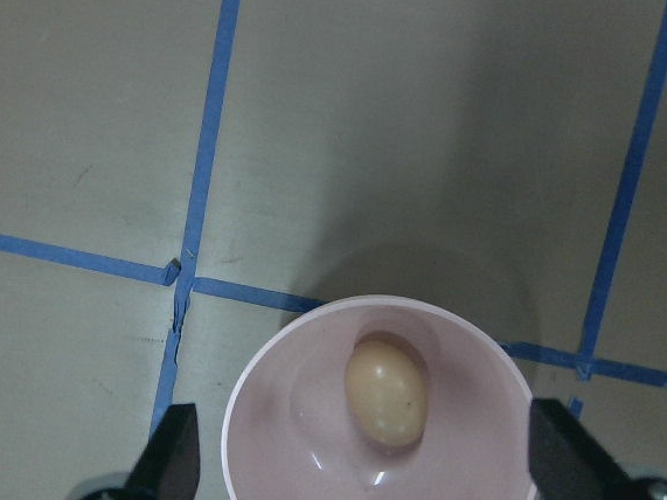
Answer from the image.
The TCP must translate sideways to align with the egg, by 2.3 cm to the right.
The gripper's remaining advance to be level with the egg is 11.9 cm.
